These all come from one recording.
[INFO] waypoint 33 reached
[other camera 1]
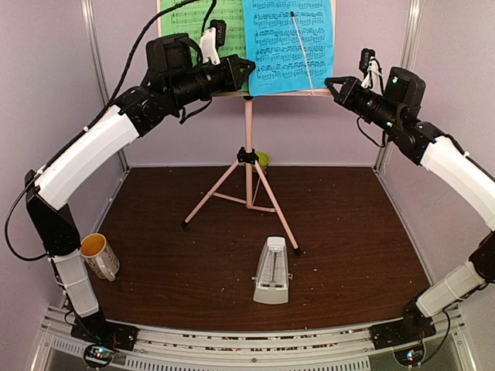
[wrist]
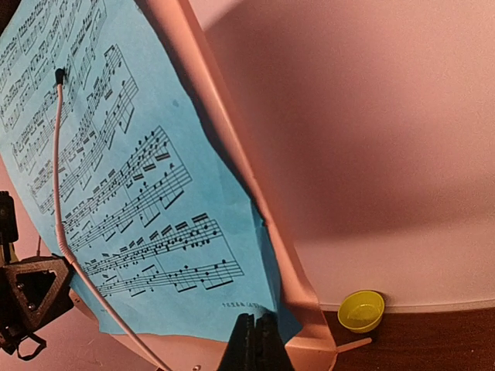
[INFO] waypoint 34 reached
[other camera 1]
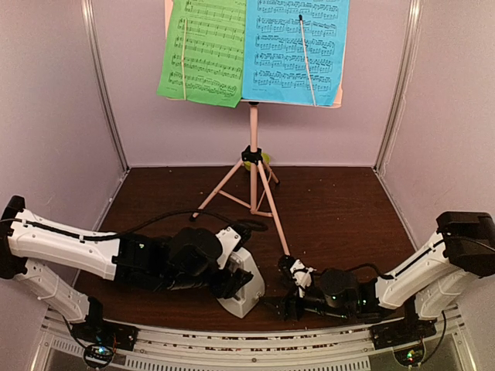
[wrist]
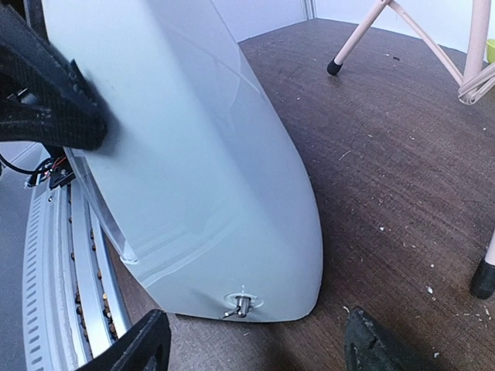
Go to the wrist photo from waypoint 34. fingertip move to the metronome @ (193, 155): Left by 1.9 cm, up by 6.4 cm and forward by 1.0 cm.
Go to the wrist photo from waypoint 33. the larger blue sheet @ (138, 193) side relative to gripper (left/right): Left.
